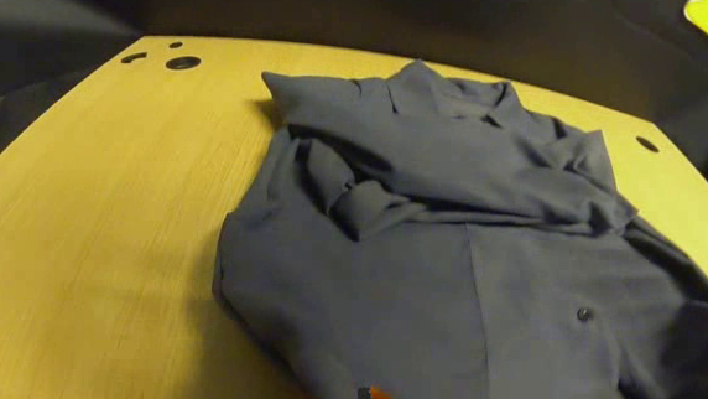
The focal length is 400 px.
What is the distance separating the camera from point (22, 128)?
550mm

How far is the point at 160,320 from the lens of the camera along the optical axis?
9.21 inches

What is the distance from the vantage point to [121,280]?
0.251m

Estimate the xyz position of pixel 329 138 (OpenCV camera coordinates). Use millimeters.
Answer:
(-21, -60, 339)

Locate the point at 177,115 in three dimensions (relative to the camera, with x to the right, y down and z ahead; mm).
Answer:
(-207, -115, 427)

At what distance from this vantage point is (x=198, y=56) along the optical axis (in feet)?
1.856

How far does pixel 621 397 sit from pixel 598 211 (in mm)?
203

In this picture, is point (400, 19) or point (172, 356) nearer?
point (172, 356)

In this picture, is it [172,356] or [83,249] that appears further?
[83,249]

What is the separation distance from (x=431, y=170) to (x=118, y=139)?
0.332 metres

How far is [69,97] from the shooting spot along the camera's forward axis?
44.2 cm

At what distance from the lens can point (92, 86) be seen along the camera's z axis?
18.46 inches

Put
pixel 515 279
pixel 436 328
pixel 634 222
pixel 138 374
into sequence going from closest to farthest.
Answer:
pixel 138 374, pixel 436 328, pixel 515 279, pixel 634 222

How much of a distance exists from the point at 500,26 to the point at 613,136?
0.965 ft

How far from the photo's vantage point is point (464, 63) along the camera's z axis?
25.80 inches

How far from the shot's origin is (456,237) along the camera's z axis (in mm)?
331

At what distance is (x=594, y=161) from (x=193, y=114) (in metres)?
0.505

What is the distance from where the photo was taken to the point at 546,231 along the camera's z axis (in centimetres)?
35.2

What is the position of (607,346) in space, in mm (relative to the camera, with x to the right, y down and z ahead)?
(204, 130, 251)

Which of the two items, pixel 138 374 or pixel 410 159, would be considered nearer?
pixel 138 374

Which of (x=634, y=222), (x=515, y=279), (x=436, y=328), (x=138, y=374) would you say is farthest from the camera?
(x=634, y=222)

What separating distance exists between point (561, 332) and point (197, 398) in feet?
0.877

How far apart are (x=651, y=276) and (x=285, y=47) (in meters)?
0.639
